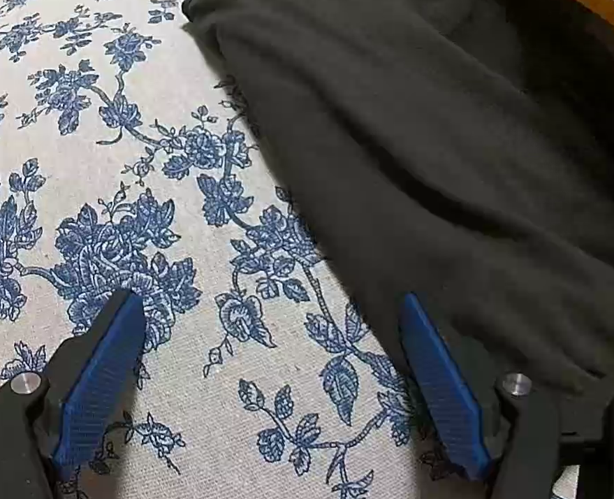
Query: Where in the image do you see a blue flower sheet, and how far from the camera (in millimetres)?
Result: 38,169, 141 millimetres
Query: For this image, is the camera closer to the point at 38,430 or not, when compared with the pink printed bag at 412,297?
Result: This image doesn't seem to have a pink printed bag in it.
